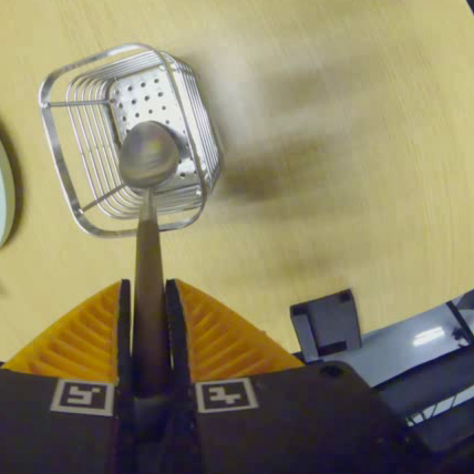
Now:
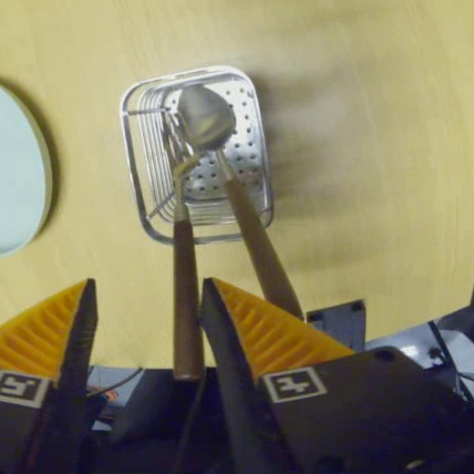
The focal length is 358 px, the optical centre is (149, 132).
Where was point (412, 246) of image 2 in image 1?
[401, 229]
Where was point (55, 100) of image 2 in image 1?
[11, 105]
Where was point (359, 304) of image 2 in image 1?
[347, 294]
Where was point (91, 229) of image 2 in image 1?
[59, 231]
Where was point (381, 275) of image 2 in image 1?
[370, 261]
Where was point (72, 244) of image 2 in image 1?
[42, 246]
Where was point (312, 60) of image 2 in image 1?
[260, 37]
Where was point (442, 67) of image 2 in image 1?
[409, 30]
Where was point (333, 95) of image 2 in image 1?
[288, 72]
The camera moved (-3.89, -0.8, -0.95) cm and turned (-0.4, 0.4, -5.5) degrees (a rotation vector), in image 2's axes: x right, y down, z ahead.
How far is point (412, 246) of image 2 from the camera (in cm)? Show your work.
Match in image 1: (401, 229)
Lens distortion: too large to triangulate
Depth ≈ 22.2 cm
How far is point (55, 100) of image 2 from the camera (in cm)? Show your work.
Match in image 1: (11, 105)
Lens distortion: too large to triangulate
Depth ≈ 31.0 cm
